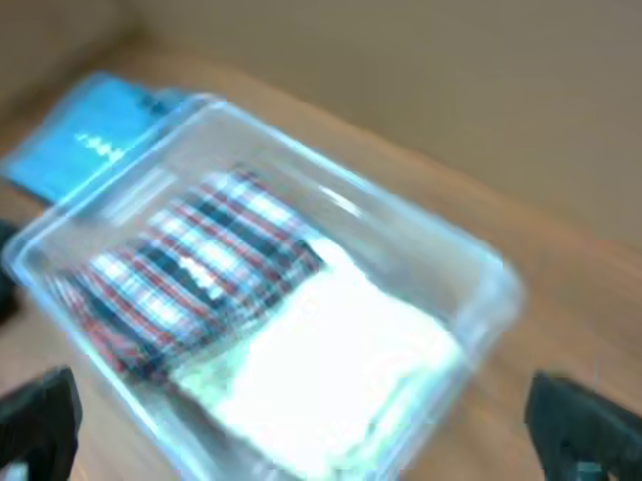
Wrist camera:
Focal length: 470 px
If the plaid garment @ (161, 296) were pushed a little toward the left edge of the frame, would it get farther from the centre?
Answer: Yes.
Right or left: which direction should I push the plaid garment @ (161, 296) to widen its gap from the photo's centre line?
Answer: Left.
